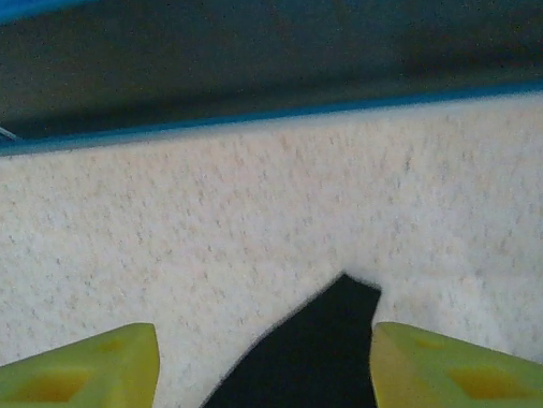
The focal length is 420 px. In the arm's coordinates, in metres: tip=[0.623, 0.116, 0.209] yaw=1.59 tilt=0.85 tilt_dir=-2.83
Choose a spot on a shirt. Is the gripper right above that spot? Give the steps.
Shirt: pixel (314, 366)
Going straight down, the gripper lands at: (358, 338)
Gap right in the picture: about -0.027 m
Gap up in the picture: about -0.015 m
Picture right, in the arm's axes = (cos(yaw), sin(yaw)) = (cos(1.59), sin(1.59)) = (-0.019, 1.000)
Picture up, in the arm's axes = (-sin(yaw), cos(yaw)) = (-1.000, -0.019)
Move = gap right * picture right + gap up * picture up = -0.027 * (-0.019, 1.000) + (-0.015) * (-1.000, -0.019) = (0.016, -0.027) m
Target = tip + move = (0.623, 0.116) + (0.016, -0.027) = (0.639, 0.089) m
Length of the move = sqrt(0.016^2 + (-0.027)^2) = 0.031 m
Lined up (within 0.02 m)? 0.031 >= 0.02, so no
